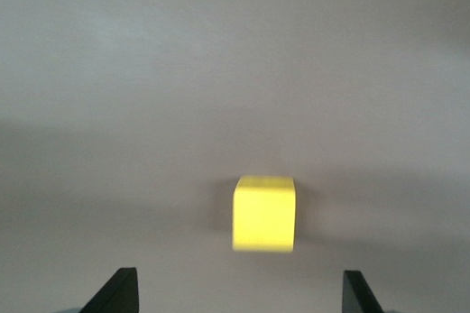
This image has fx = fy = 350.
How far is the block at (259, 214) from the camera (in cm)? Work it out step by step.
True size ≈ 5.1 cm
Edge pixels: (232, 214), (296, 214)
Size in pixels = 296 − 232 = 64 px
Depth = focal length × true size / size in pixels = 350 × 5.1 / 64 = 27.9 cm
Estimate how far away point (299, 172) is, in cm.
32.3
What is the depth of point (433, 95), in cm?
30.8
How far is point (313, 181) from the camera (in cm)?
32.3
